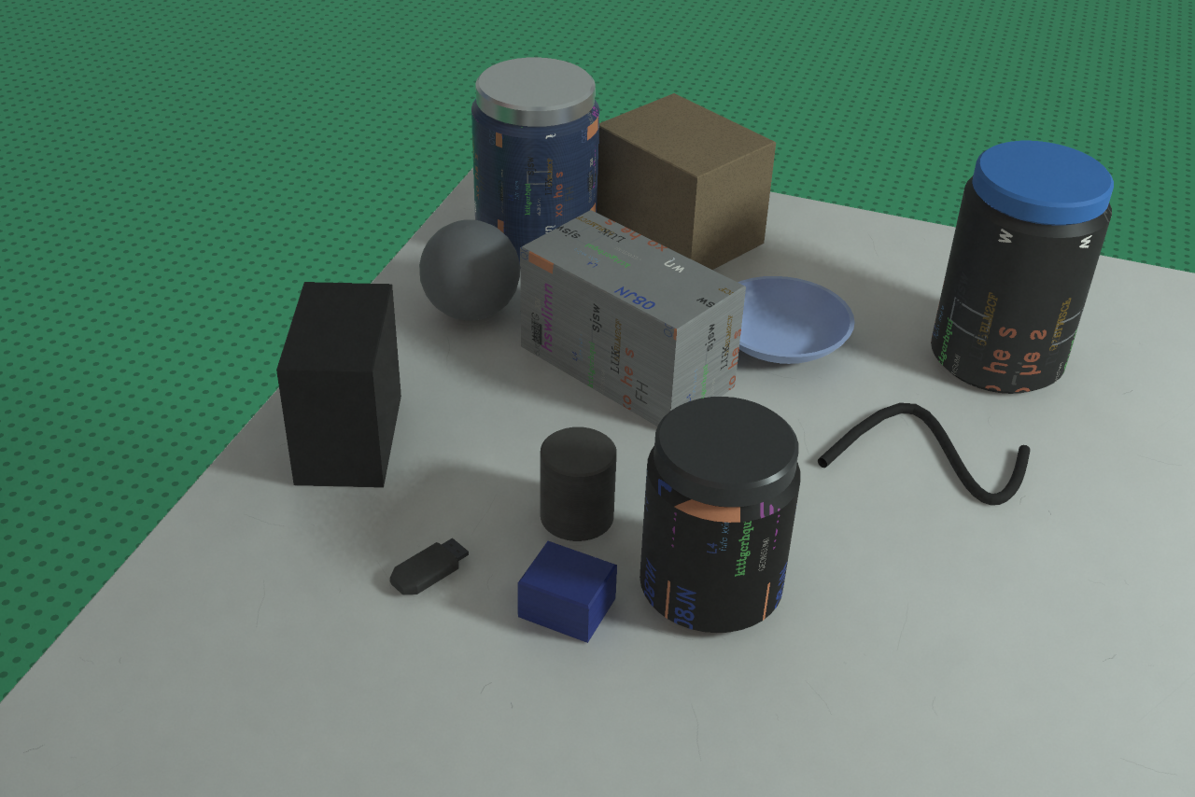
> Where along the depth axis is the box seen at (341,384), counting from the camera (centimeters)? A rough figure will do. Write numbers in words.
seventy-three centimetres
> Where along the depth axis is the jar seen at (1021,265), counting from the camera (centimeters)? A rough figure will do. Write numbers in words.
eighty centimetres
> Where along the depth axis is the spot at (125,188), counting from the camera (centimeters)? A rough figure will do. Write numbers in words.
two hundred seventy-three centimetres
> Where along the depth axis is the plug seen at (428,567), counting from the camera (centimeters)? A rough figure will do. Write numbers in words.
seventy-two centimetres
> Where along the depth axis is the spot at (539,347), counting from the camera (centimeters)? A rough figure will do. Write numbers in words.
eighty-eight centimetres
> Where along the depth axis is the spot at (782,509), counting from the camera (centimeters)? A rough figure will do. Write numbers in words.
sixty-five centimetres
> Compute the depth of the spot at (425,264) in camera coordinates. Report lengths in centimeters. A rough figure will do. Write numbers in words.
eighty-eight centimetres
